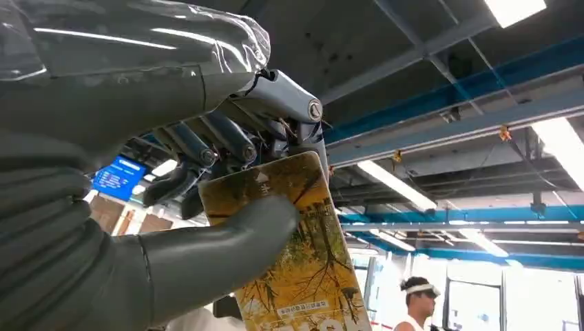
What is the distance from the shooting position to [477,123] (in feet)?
6.720

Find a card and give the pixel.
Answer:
(292,252)

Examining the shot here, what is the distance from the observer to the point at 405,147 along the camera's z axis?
2.413 meters

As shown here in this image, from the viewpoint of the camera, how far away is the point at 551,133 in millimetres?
1844

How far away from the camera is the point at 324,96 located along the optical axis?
2.608 meters
